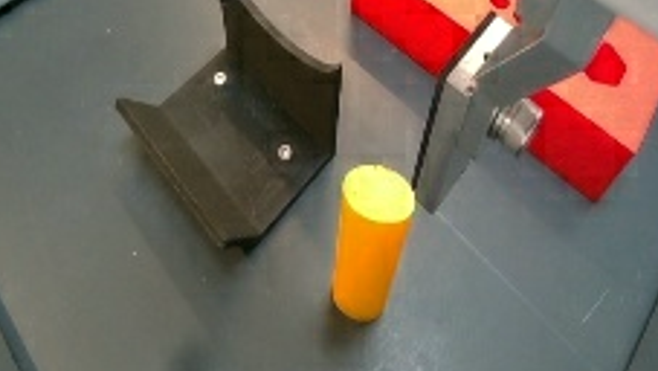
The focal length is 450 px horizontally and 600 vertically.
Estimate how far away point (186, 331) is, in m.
0.286
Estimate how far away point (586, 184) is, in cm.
32.4
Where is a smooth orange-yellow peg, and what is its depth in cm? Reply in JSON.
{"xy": [378, 207], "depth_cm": 21.1}
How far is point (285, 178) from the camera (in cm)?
32.7
